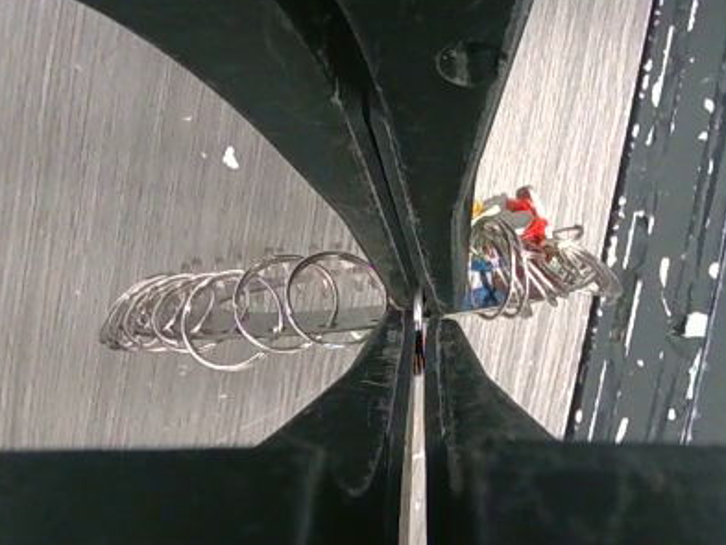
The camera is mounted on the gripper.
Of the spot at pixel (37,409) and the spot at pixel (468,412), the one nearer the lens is the spot at pixel (468,412).
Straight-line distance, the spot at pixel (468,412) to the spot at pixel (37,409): 33.0 centimetres.
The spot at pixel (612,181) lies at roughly 36.0 centimetres from the camera.
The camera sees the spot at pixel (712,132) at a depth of 35.7 centimetres.
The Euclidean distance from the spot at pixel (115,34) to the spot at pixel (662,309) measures 30.4 centimetres.
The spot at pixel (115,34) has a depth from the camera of 35.1 centimetres.
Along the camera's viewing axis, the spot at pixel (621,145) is 35.8 centimetres out.
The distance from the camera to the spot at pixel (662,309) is 36.6 centimetres.
